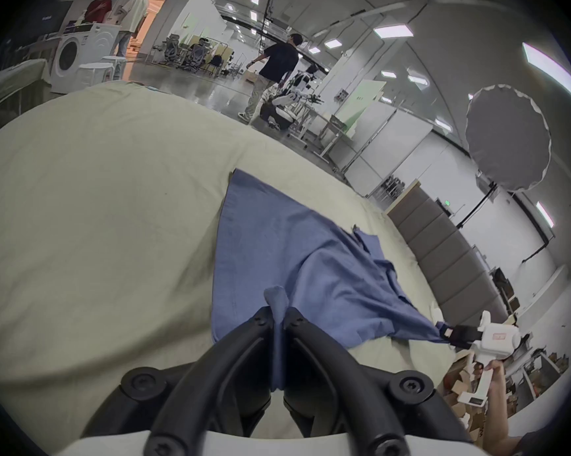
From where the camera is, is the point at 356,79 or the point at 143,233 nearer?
the point at 143,233

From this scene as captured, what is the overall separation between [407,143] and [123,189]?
3344 mm

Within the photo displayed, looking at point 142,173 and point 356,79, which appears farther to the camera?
point 356,79

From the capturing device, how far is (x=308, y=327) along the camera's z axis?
0.083 metres

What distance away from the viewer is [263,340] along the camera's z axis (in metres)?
0.077

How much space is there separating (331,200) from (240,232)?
0.528 m

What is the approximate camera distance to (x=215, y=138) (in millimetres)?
532

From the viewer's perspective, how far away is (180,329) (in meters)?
0.161

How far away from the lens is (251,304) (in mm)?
229

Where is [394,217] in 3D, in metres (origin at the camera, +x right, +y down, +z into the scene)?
(0.839, -0.077, 1.284)

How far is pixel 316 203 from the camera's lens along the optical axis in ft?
2.023

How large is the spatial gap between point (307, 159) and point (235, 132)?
2.642 meters

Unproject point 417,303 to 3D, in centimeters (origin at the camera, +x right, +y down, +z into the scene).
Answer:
(55.2, 31.3, 61.1)

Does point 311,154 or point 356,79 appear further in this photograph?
point 356,79

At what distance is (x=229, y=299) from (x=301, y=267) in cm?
15.5

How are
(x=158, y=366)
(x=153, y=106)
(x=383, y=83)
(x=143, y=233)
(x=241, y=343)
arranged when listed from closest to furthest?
(x=241, y=343), (x=158, y=366), (x=143, y=233), (x=153, y=106), (x=383, y=83)

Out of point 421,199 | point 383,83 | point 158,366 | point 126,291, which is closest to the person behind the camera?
point 158,366

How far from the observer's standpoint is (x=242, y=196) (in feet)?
1.250

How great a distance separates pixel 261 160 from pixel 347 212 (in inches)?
16.36

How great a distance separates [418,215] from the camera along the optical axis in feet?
3.628

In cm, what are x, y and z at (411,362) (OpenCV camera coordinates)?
(34.3, 36.0, 34.3)

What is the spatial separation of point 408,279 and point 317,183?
59.8cm

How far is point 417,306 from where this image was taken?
59.5cm
